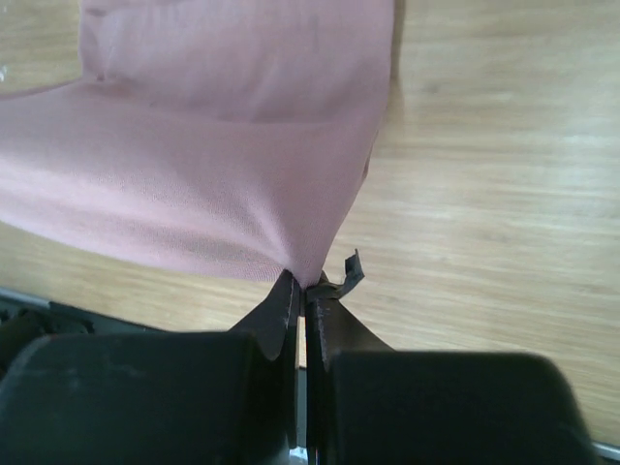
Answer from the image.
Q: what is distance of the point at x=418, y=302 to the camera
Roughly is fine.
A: It's about 29 centimeters away.
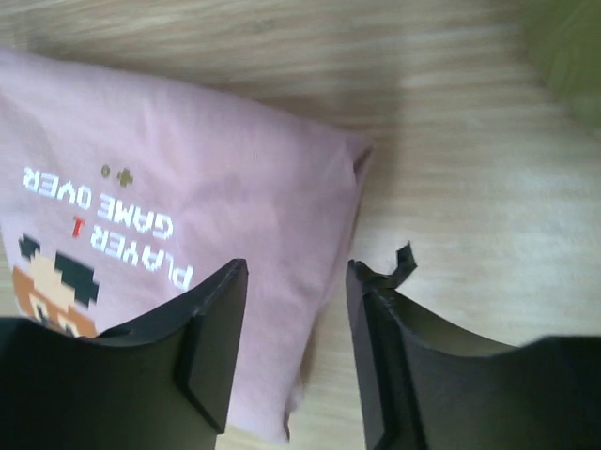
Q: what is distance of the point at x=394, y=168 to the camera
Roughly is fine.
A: It's about 19 centimeters away.
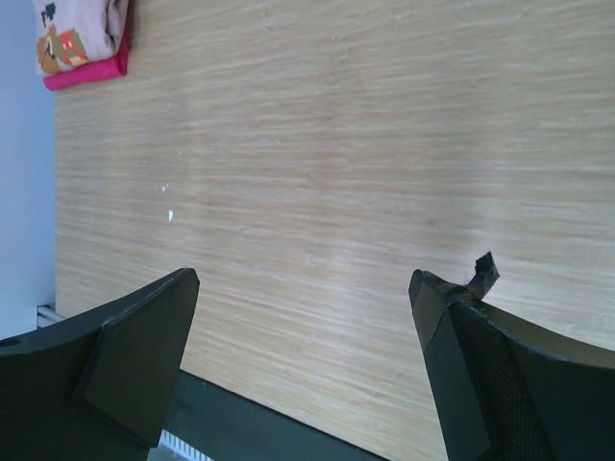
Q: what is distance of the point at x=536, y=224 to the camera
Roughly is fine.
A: It's about 30 centimeters away.
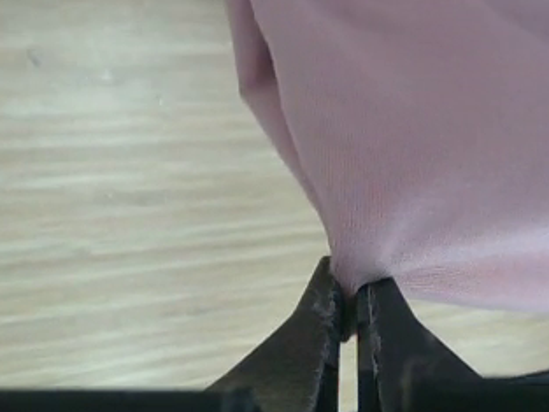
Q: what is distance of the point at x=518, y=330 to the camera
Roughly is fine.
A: It's about 40 centimeters away.
